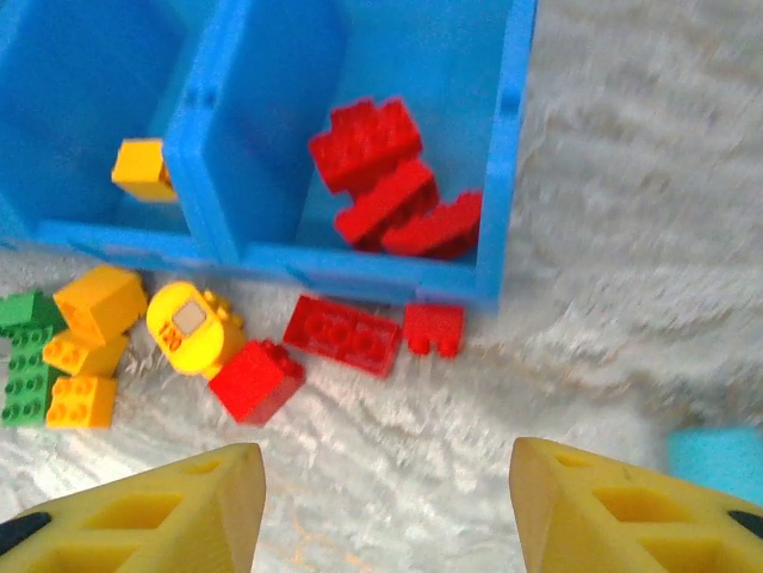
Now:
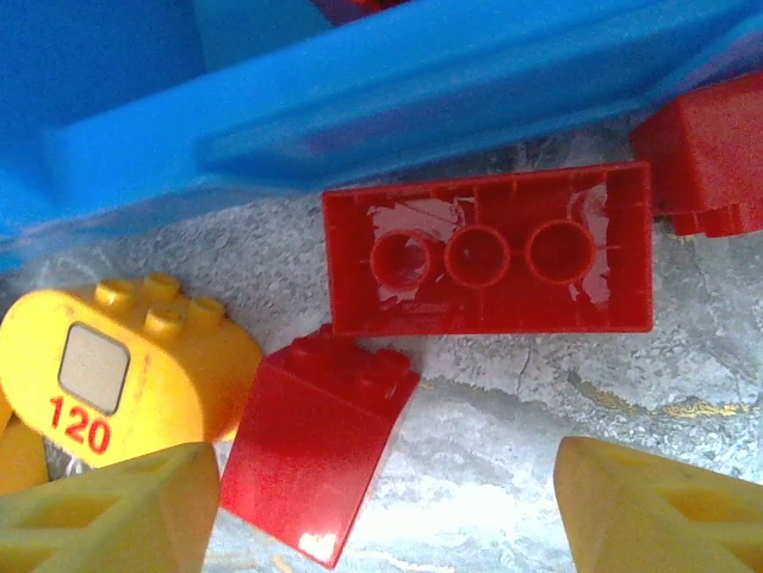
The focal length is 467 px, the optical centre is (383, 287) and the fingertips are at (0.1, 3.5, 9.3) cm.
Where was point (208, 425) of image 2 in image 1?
[220, 356]
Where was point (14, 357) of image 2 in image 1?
[160, 302]
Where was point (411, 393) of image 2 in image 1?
[299, 384]
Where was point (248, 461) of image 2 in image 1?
[229, 375]
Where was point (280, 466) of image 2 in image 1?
[240, 378]
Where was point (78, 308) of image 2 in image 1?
[196, 295]
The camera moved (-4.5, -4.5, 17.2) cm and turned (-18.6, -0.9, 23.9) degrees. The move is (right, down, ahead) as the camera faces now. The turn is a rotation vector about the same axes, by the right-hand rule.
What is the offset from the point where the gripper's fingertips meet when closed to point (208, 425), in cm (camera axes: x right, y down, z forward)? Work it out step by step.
Same point in image 1: (220, 356)
Lens distortion: small
With the camera's turn undone = (220, 356) rotated by (18.6, 0.9, -23.9) degrees = (241, 265)
Parallax in y = 265 - 425 = -160 px
Pixels from centre = 265 - 287 = -22 px
Depth = (focal length × move down - pixels from centre × move ahead) / parallax = (467 × (-4.5) - (-22) × 17.2) / (-160) = (-2101.5 - (-378.4)) / (-160) = -1723.1 / (-160) = 10.8 cm
Right of the camera = (x - centre x) × depth / focal length = (208 - 383) × 10.8 / 467 = -4.0 cm
Down from the camera = (y - centre y) × depth / focal length = (425 - 287) × 10.8 / 467 = 3.2 cm
From the fingertips = (right, down, depth) - fingertips = (-4.0, 3.2, 10.8) - (0.1, 3.5, 9.3) = (-4.1, -0.3, 1.5) cm
Would closing now pinch that exact spot? maybe
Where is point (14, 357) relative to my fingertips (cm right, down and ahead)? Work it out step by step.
Same point in image 1: (160, 302)
Lens distortion: small
With the camera's turn undone = (160, 302) rotated by (18.6, 0.9, -23.9) degrees = (160, 242)
Parallax in x = 160 - 14 = 146 px
Pixels from centre = 160 - 383 = -223 px
Depth = (focal length × move right - pixels from centre × move ahead) / parallax = (467 × (-4.5) - (-223) × 17.2) / 146 = (-2101.5 - (-3835.6)) / 146 = 1734.1 / 146 = 11.9 cm
Right of the camera = (x - centre x) × depth / focal length = (14 - 383) × 11.9 / 467 = -9.4 cm
Down from the camera = (y - centre y) × depth / focal length = (357 - 287) × 11.9 / 467 = 1.8 cm
From the fingertips = (right, down, depth) - fingertips = (-9.4, 1.8, 11.9) - (0.1, 3.5, 9.3) = (-9.5, -1.7, 2.6) cm
Would closing now pinch that exact spot? no
